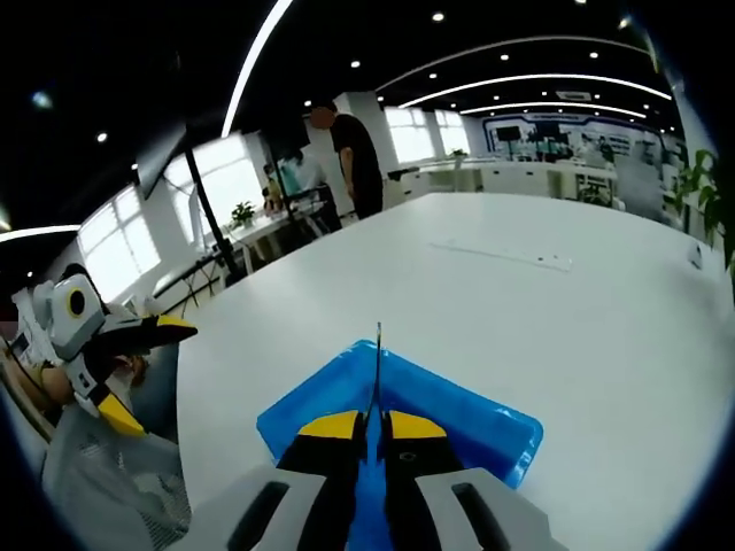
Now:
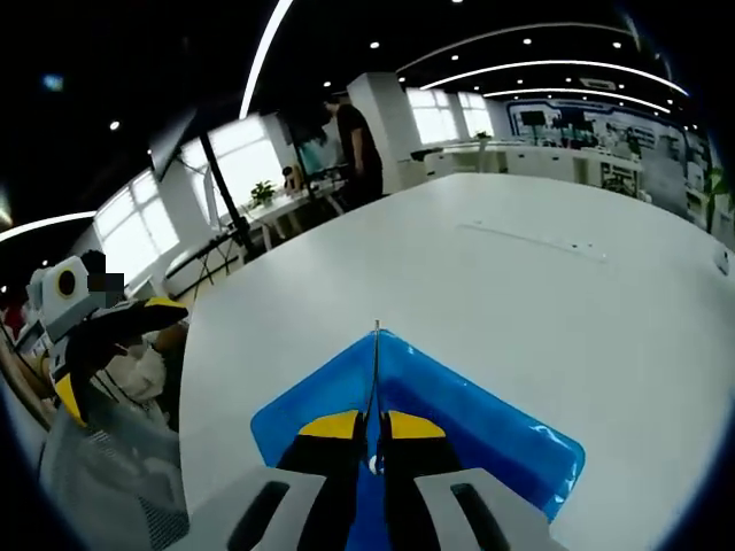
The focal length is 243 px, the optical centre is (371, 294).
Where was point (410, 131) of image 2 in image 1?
[387, 150]
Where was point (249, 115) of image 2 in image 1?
[232, 133]
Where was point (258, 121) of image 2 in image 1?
[240, 139]
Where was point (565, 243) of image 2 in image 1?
[534, 257]
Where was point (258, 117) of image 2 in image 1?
[240, 136]
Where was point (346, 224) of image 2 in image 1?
[332, 243]
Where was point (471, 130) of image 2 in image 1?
[447, 148]
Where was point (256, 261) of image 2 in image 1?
[247, 278]
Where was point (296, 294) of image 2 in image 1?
[287, 311]
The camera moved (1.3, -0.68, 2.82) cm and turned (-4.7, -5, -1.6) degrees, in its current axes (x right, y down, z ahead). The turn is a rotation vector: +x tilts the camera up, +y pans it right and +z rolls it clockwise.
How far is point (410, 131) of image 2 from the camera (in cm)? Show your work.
Match in image 1: (387, 150)
Lens distortion: too large to triangulate
Estimated depth ~ 330.4 cm
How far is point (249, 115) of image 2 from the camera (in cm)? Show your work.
Match in image 1: (232, 133)
Lens distortion: too large to triangulate
Estimated depth ~ 283.2 cm
